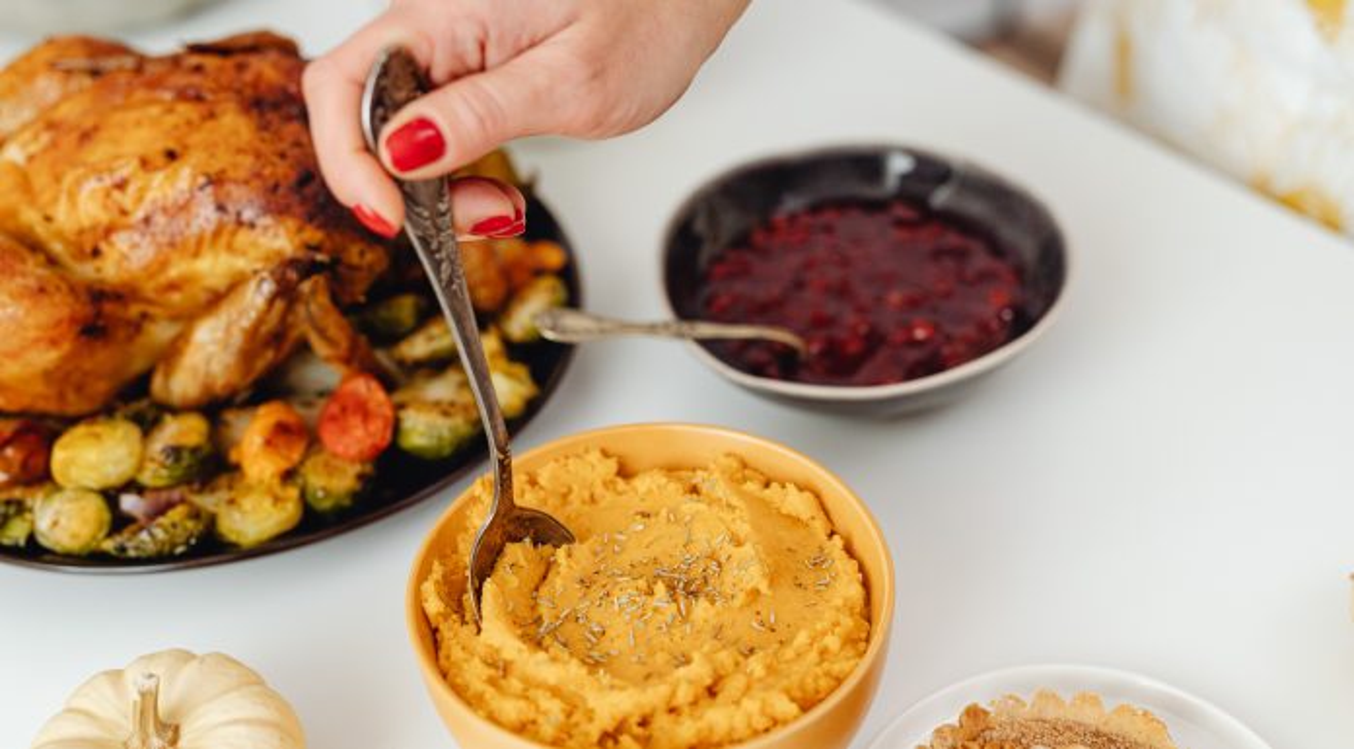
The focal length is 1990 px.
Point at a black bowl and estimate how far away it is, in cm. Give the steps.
Position in the image: (866, 181)
Endpoints: (664, 240), (1068, 263)
Span in the image = √((1068 − 664)² + (263 − 240)²) = 405 px
Real span ≈ 16.1 cm
Depth = focal length × real span / span in the image = 1990 × 16.1 / 405 = 79.1 cm
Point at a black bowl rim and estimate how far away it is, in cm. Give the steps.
Position in the image: (890, 388)
Endpoints: (664, 263), (1065, 302)
Span in the image = √((1065 − 664)² + (302 − 263)²) = 403 px
Real span ≈ 14.1 cm
Depth = focal length × real span / span in the image = 1990 × 14.1 / 403 = 69.6 cm
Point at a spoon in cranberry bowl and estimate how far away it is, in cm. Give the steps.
Position in the image: (658, 329)
Endpoints: (534, 321), (806, 343)
Span in the image = √((806 − 534)² + (343 − 321)²) = 273 px
Real span ≈ 10.2 cm
Depth = focal length × real span / span in the image = 1990 × 10.2 / 273 = 74.4 cm
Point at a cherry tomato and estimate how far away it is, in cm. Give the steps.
Position in the image: (356, 419)
Endpoints: (347, 460), (368, 374)
Span in the image = √((368 − 347)² + (460 − 374)²) = 89 px
Real span ≈ 3.2 cm
Depth = focal length × real span / span in the image = 1990 × 3.2 / 89 = 71.6 cm
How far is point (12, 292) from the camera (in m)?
0.698
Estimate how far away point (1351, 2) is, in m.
0.801
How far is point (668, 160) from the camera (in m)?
0.917
